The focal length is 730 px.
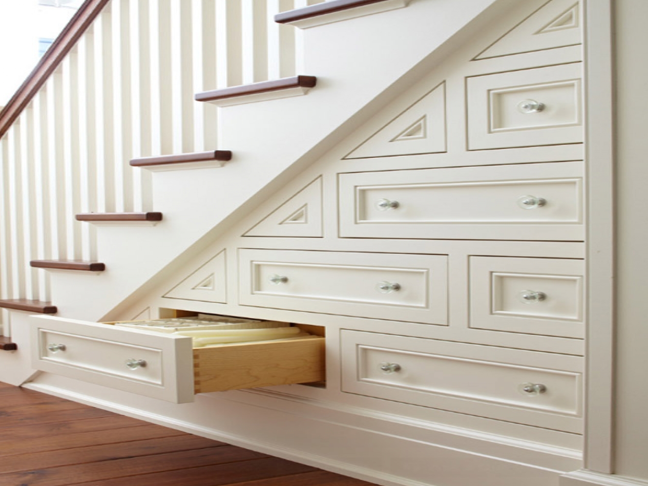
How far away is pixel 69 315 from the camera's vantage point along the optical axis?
2143 mm

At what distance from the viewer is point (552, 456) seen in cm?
127

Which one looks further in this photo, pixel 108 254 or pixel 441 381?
pixel 108 254

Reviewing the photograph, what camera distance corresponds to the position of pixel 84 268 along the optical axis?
2034 mm

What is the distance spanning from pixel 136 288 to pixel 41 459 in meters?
0.48

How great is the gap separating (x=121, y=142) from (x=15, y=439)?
86 cm

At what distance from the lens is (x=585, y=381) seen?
1.18 metres

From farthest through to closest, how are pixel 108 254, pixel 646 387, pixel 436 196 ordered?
pixel 108 254, pixel 436 196, pixel 646 387

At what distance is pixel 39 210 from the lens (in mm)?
2411

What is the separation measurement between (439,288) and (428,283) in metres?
0.03

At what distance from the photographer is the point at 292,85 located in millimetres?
1540

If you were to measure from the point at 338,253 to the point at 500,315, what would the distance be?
391mm

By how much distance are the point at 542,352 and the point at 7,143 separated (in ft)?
6.55

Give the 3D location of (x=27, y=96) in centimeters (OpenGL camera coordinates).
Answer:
(-97, 48, -241)

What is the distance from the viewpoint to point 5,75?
10.2ft

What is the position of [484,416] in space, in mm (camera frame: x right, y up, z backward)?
(299, -324, -1369)

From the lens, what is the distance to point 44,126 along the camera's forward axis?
2403 mm

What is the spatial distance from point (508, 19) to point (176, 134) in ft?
3.24

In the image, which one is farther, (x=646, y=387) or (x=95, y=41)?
(x=95, y=41)

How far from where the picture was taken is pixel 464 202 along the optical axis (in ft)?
4.54

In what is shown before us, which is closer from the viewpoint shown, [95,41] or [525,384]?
[525,384]

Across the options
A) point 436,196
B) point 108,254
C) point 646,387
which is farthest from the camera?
point 108,254

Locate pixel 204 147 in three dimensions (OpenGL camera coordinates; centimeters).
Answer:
(-31, 25, -192)
